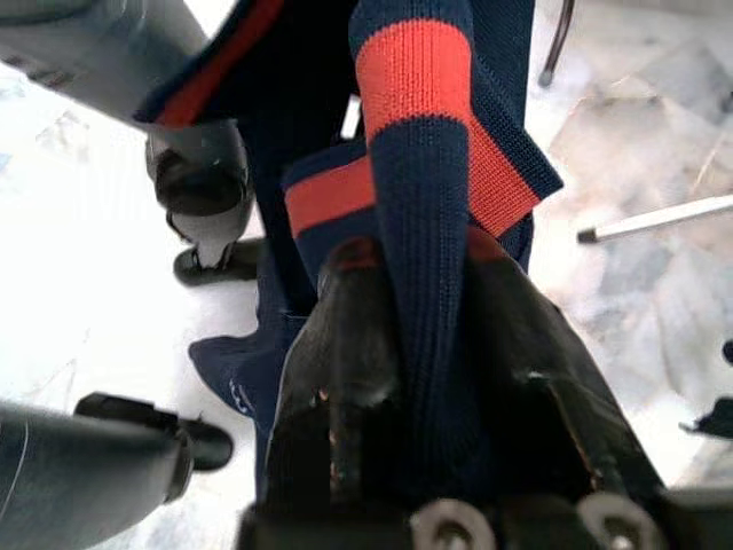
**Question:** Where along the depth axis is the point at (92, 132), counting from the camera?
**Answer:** Close to 29.2 in.

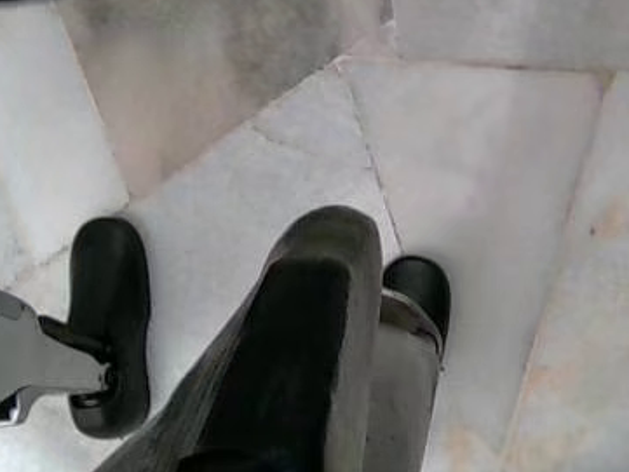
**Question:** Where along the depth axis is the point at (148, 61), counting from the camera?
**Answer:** Close to 25.0 in.

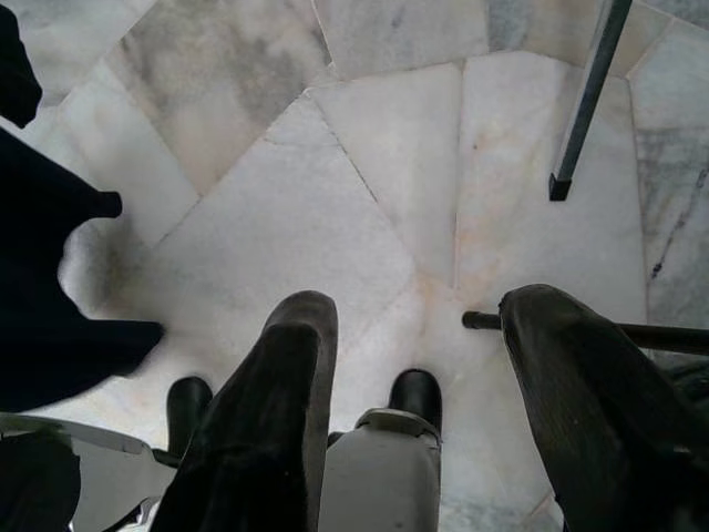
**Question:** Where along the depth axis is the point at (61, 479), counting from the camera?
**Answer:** Close to 12.8 in.

